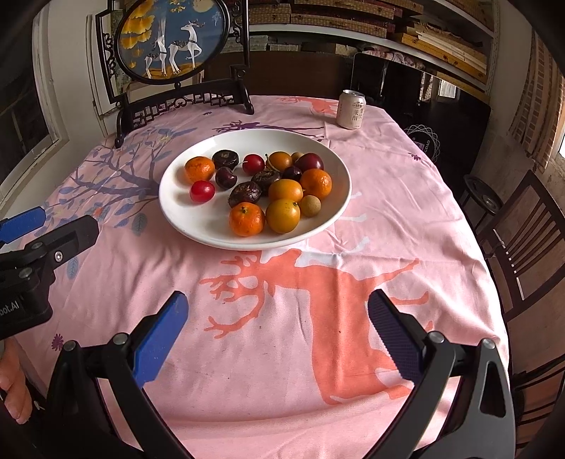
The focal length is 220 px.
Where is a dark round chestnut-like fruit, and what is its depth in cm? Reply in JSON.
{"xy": [248, 191], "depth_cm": 24.7}
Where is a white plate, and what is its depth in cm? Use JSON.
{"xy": [201, 222], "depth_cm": 24.7}
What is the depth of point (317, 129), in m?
0.44
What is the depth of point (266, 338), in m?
0.17
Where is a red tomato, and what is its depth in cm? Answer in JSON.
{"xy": [203, 190], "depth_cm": 25.5}
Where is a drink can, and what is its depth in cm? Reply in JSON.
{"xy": [352, 101], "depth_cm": 40.6}
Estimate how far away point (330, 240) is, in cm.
24.4
